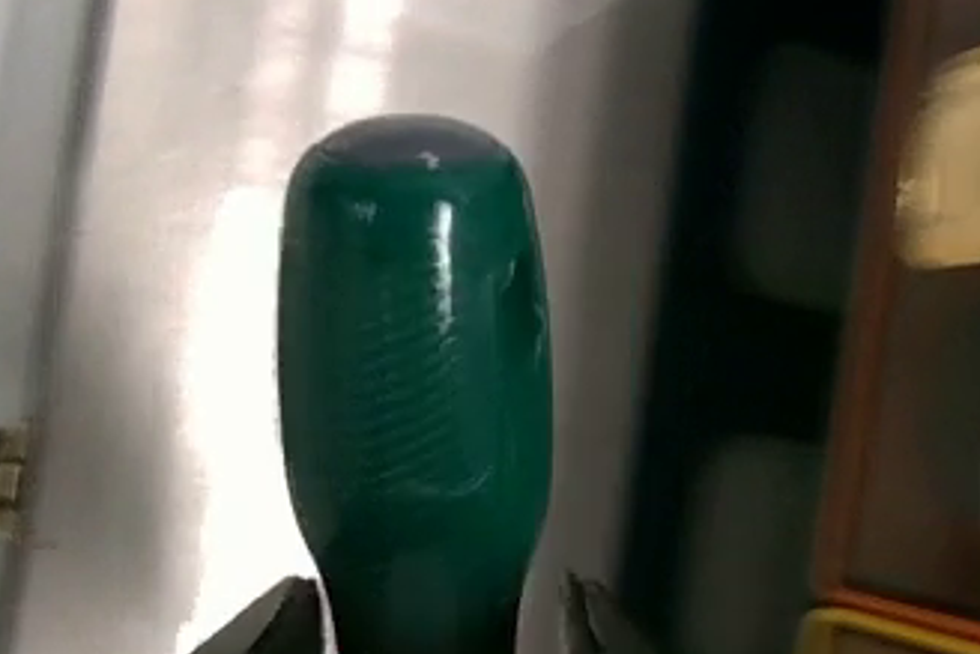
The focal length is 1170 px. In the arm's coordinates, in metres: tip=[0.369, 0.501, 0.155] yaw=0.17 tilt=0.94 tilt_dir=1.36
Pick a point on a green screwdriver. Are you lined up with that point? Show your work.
Green screwdriver: pixel (416, 362)
Going straight down, the gripper lands at: (438, 601)
Offset right in the image ≈ -0.012 m
Offset up in the image ≈ 0.029 m
Image right, in the arm's axes = (cos(yaw), sin(yaw)) = (cos(0.17), sin(0.17)) = (0.986, 0.169)
Image up, in the arm's axes = (-sin(yaw), cos(yaw)) = (-0.169, 0.986)
Move = offset right × image right + offset up × image up = -0.012 × (0.986, 0.169) + 0.029 × (-0.169, 0.986) = (-0.017, 0.027) m
New position = tip + move = (0.369, 0.501) + (-0.017, 0.027) = (0.352, 0.528) m
Length of the move = √((-0.017)² + 0.027²) = 0.032 m
Lined up (within 0.02 m)? 0.032 ≥ 0.02, so no
